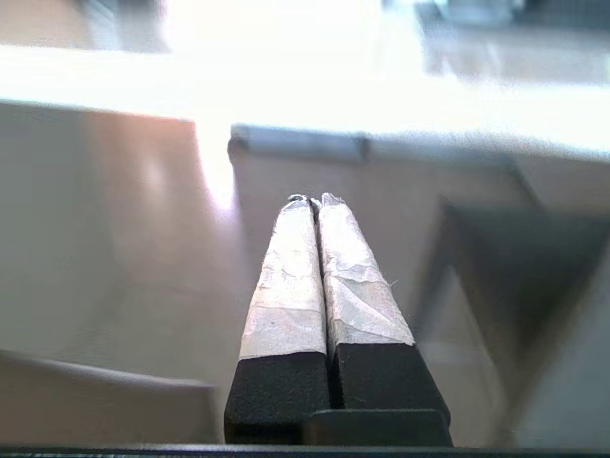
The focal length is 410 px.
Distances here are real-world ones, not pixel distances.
Between the spot at (576,425) and the spot at (50,424), how far is it?
=> 48.5cm
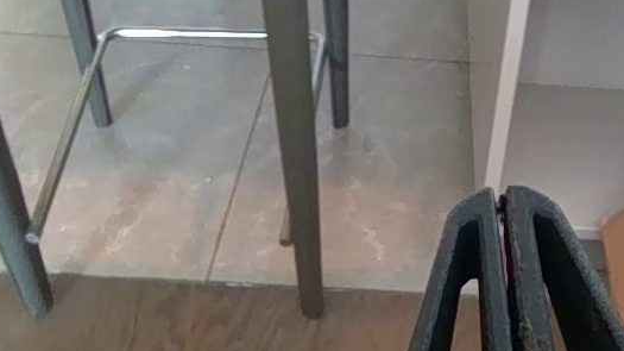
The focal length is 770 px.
Between the spot at (461,64) and the spot at (383,171), how far is it?
=> 36.2cm
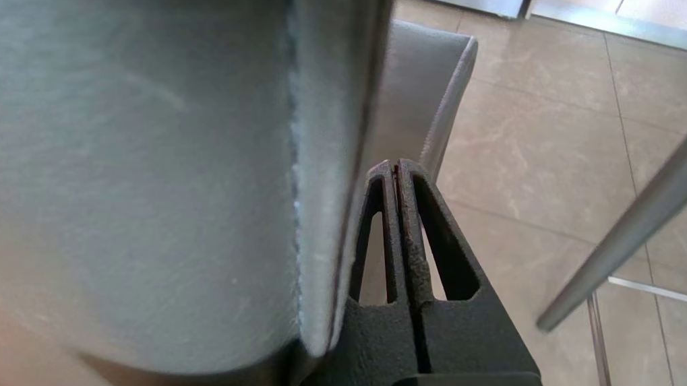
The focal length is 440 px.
Between the spot at (605,262) and the spot at (492,25), how far is it?
=> 149.9cm
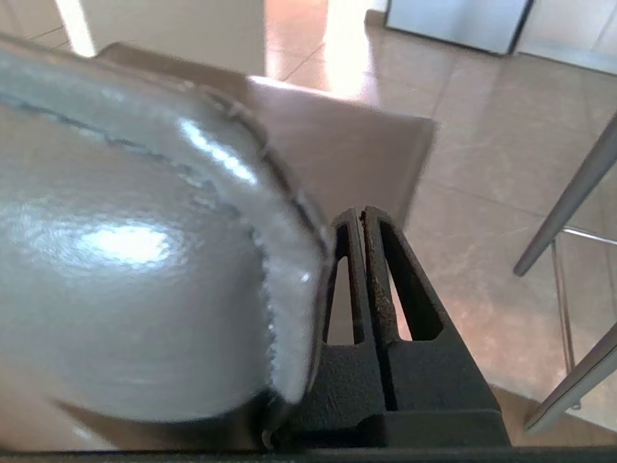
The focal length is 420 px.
Between the spot at (593,130) and the spot at (527,280), how far is it?
=> 99.4cm
